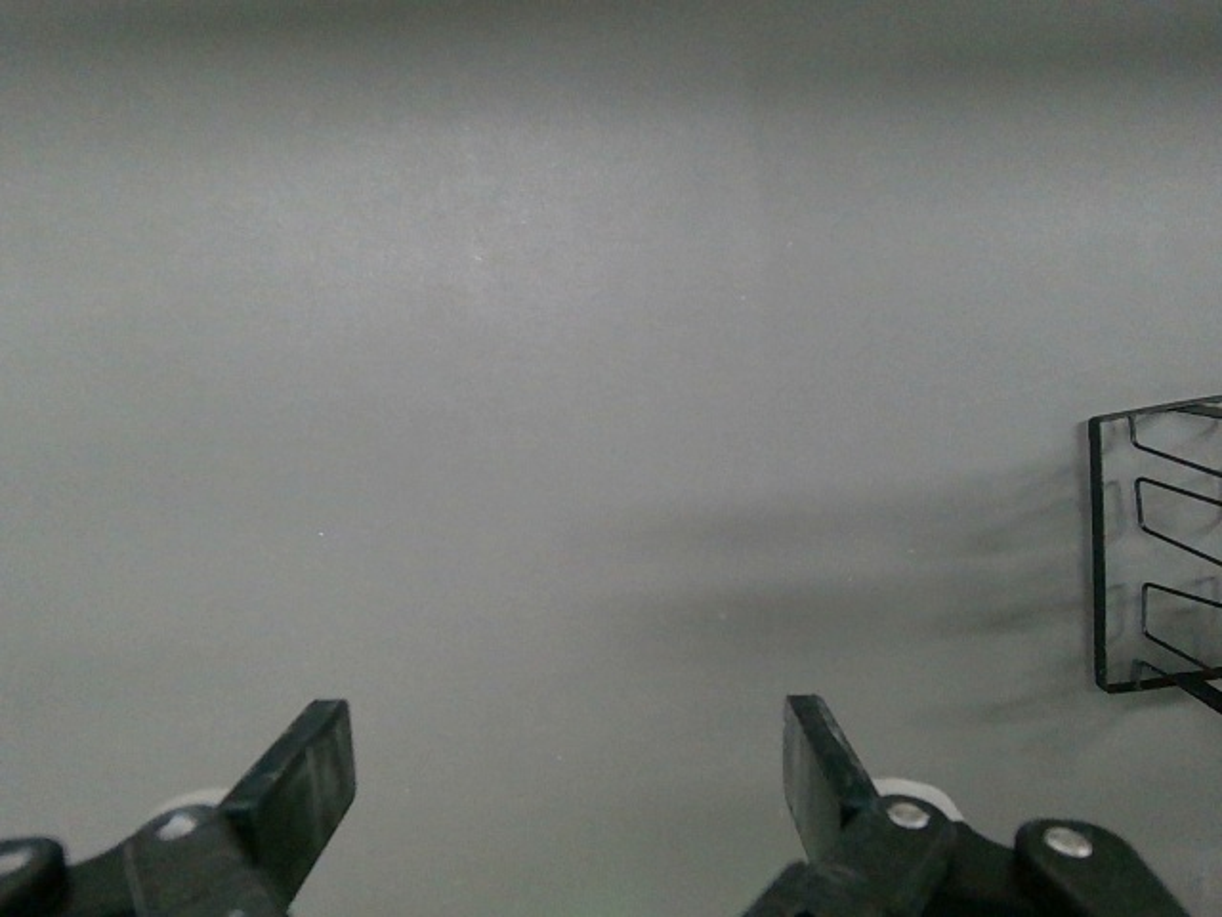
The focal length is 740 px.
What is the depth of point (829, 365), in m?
0.56
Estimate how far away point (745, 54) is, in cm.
52.6
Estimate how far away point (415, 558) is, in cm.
59.2
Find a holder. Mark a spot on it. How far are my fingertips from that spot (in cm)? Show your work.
Where the fingertips would meet: at (570, 746), depth: about 16.4 cm
Holder: at (1156, 554), depth: about 58.1 cm
Forward = object depth - fingertip depth = 58.1 - 16.4 = 41.7 cm
Right of the fingertips: about 43.7 cm
Down from the fingertips: about 0.8 cm
Total distance = sqrt(forward^2 + right^2 + down^2) = sqrt(41.7^2 + 43.7^2 + 0.8^2) = 60.4 cm
